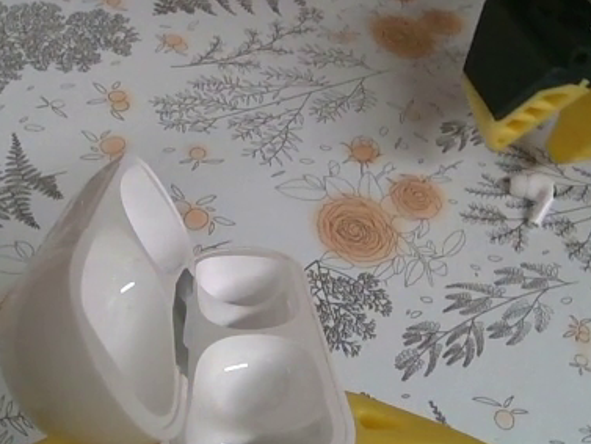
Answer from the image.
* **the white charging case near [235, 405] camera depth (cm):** 7.5
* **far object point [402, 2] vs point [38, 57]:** point [402, 2]
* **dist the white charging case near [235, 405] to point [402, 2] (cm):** 41.5
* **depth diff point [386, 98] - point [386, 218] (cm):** 5.9
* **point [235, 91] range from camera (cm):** 34.5
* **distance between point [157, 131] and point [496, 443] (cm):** 21.2
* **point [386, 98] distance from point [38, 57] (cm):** 20.4
